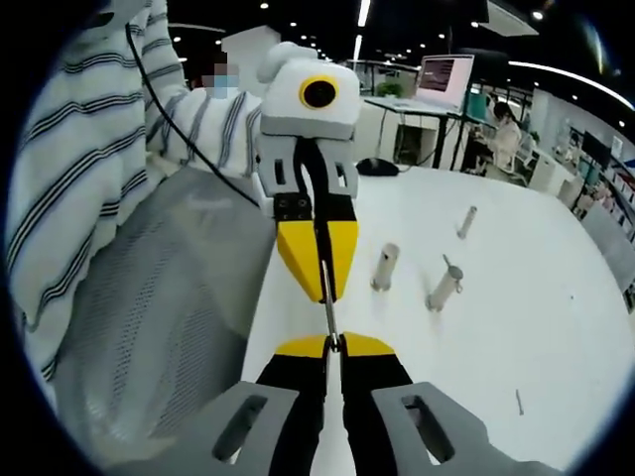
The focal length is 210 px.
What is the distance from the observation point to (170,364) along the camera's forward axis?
0.433ft

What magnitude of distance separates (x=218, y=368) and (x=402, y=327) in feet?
0.685

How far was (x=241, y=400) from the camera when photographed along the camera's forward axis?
0.046 m

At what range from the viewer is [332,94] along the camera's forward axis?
12.0 centimetres

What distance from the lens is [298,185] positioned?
0.137 m

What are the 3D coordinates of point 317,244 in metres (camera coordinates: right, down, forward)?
(-0.006, 0.002, 0.133)

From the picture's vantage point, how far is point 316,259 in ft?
0.388

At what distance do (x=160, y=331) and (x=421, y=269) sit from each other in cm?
32.8

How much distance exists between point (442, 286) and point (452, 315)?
2.19 inches

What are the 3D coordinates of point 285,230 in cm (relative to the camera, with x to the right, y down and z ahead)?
(-2.4, -0.6, 11.8)

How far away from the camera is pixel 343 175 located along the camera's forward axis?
0.501 feet

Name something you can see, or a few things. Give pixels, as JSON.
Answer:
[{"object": "cotter pin", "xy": [329, 314]}]

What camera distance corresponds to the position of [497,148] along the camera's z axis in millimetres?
1498

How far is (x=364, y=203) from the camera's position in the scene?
0.397m

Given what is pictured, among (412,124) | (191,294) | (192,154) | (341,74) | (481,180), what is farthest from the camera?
(412,124)

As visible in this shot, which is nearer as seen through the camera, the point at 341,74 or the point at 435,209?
the point at 341,74

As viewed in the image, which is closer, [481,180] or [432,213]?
[432,213]

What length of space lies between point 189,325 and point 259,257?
5.74 inches
